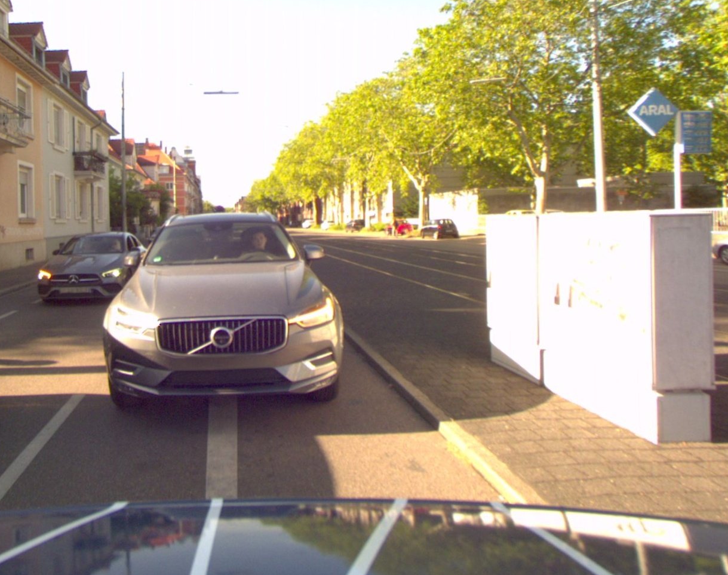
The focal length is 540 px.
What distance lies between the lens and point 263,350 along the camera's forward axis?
385cm

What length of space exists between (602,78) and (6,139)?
3034 centimetres

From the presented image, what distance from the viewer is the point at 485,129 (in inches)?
1364

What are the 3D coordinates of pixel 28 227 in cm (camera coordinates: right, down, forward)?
(-1225, -208, 1746)

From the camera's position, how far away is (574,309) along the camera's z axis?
446 centimetres

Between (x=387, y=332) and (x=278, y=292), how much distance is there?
135 inches

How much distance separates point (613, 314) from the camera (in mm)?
4077

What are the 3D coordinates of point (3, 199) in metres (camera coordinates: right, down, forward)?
(-11.67, -2.75, 15.21)

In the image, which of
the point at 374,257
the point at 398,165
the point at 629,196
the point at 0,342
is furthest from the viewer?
the point at 398,165

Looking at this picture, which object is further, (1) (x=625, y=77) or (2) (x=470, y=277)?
(1) (x=625, y=77)

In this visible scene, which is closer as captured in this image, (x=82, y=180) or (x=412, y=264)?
(x=412, y=264)

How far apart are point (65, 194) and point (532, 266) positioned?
22.9 metres

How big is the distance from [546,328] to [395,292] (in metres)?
7.06

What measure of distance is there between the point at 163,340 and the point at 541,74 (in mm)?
35351

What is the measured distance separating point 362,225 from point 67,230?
45.7 m

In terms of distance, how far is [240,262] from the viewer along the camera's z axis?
709 cm

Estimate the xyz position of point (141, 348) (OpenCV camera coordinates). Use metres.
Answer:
(-1.59, 0.45, 3.68)

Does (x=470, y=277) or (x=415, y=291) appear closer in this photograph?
(x=415, y=291)

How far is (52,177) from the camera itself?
20.1 m

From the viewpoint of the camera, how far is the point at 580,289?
4414 millimetres

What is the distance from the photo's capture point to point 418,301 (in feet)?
34.4

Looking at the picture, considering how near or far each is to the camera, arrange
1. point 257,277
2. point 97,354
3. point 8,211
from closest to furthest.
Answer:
point 97,354
point 257,277
point 8,211

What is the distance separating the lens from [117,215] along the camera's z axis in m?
34.7
